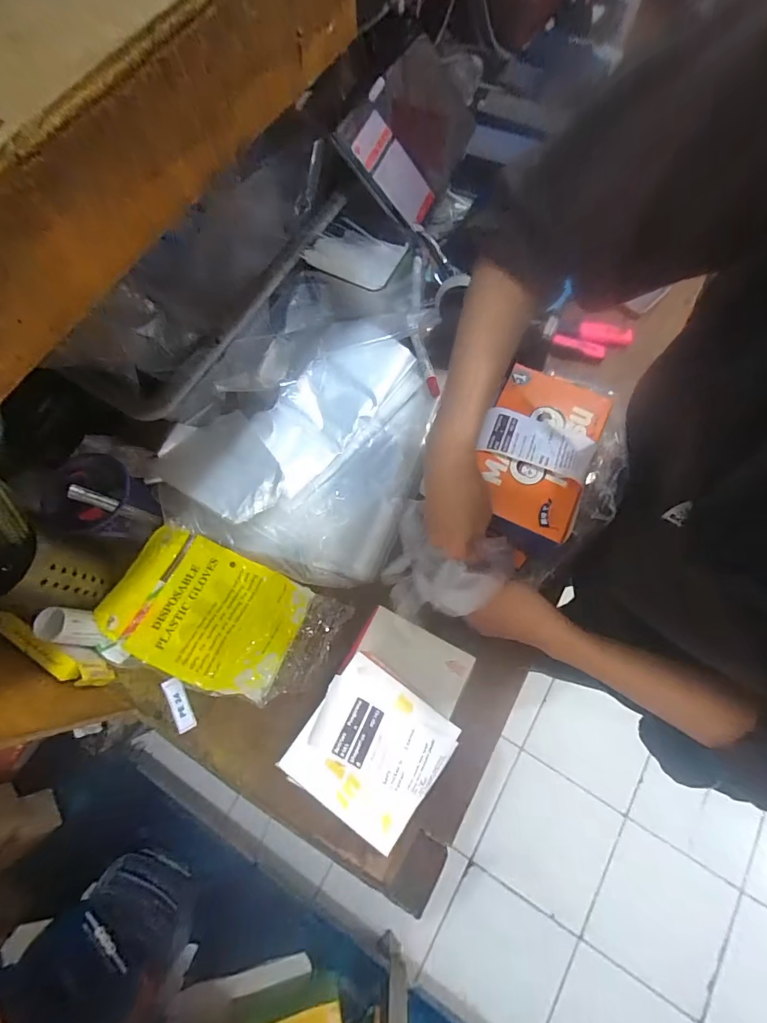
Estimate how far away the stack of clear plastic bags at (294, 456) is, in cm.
53.4
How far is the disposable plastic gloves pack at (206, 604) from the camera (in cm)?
47.2
